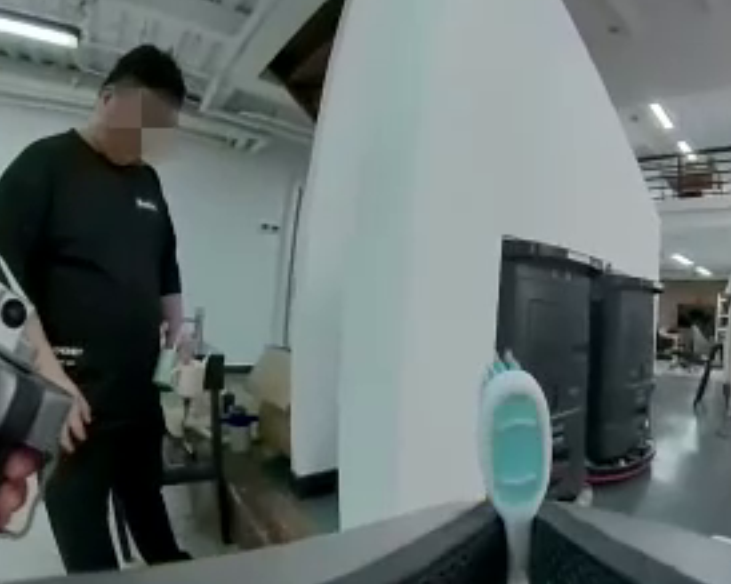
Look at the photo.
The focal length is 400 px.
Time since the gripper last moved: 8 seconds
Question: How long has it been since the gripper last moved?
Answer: 8 seconds

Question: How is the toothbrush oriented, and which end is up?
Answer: The toothbrush is upright with its head at the top.

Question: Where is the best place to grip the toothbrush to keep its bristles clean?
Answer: By the handle

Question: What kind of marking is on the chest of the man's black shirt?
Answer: Small white lettering

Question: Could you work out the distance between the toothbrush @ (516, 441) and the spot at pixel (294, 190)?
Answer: 4.58 m.

